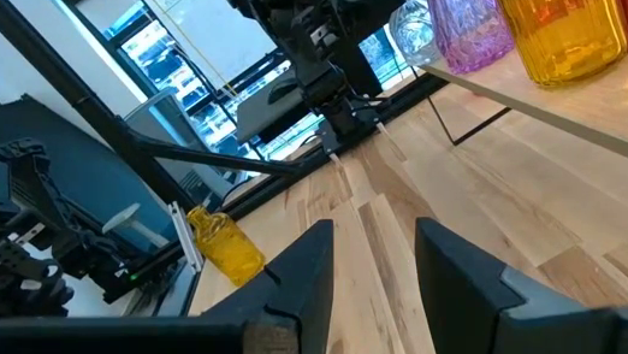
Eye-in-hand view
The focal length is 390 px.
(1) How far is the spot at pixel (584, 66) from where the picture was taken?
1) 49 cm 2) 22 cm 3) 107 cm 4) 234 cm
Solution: 2
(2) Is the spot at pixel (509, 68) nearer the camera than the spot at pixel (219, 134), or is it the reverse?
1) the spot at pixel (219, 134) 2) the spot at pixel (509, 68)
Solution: 2
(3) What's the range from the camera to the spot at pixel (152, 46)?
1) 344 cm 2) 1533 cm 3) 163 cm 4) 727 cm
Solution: 1
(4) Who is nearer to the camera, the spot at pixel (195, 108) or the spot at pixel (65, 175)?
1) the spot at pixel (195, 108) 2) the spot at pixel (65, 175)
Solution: 2
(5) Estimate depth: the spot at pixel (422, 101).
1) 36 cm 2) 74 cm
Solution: 2
